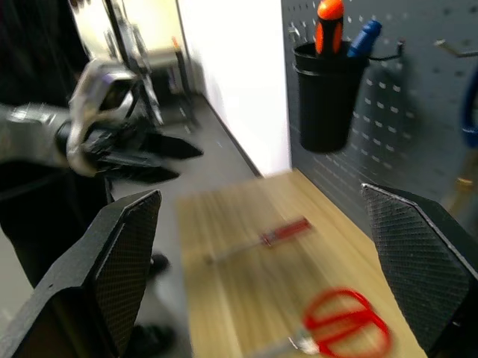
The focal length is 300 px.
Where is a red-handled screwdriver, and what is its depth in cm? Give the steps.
Position in the image: (329, 30)
Endpoints: (317, 27), (342, 28)
Apparent size = √((342 - 317)² + (28 - 27)²) = 25 px
True size ≈ 2.4 cm
Distance from the camera = focal length × true size / apparent size = 300 × 2.4 / 25 = 28.8 cm
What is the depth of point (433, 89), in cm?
27.8
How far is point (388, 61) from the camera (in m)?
0.32
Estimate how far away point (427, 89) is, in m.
0.28
